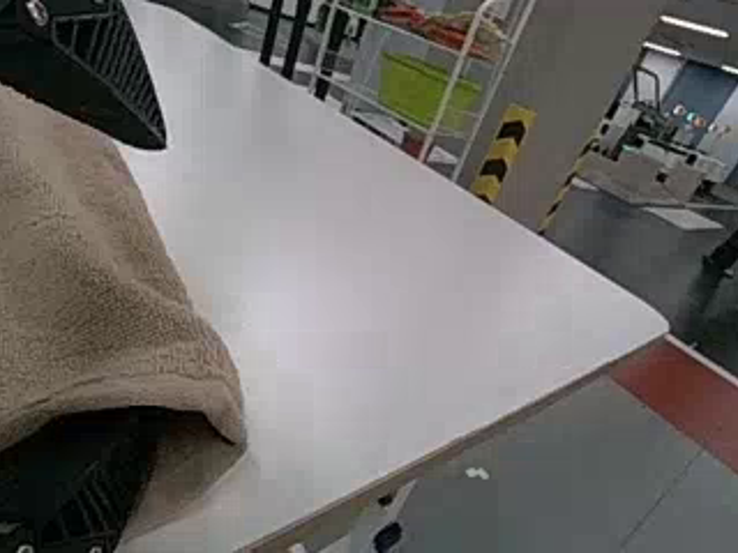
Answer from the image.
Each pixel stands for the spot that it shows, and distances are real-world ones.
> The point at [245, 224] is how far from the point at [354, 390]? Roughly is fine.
6 inches.
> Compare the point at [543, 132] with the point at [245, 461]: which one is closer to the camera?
The point at [245, 461].
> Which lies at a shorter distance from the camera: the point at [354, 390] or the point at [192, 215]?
The point at [354, 390].
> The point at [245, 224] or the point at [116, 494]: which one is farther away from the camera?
The point at [245, 224].
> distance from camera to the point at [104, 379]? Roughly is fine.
7 inches.
